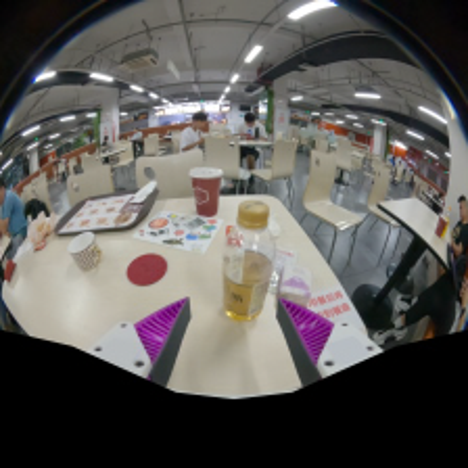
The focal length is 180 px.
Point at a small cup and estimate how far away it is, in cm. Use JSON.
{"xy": [84, 249], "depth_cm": 28.3}
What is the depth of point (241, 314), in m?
0.233
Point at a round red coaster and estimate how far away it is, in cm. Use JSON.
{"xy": [145, 270], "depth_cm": 33.1}
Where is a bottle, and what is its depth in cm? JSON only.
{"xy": [249, 251], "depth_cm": 17.6}
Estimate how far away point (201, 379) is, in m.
0.173
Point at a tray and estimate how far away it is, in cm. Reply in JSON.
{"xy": [149, 201], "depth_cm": 53.7}
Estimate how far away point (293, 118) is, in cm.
628.6
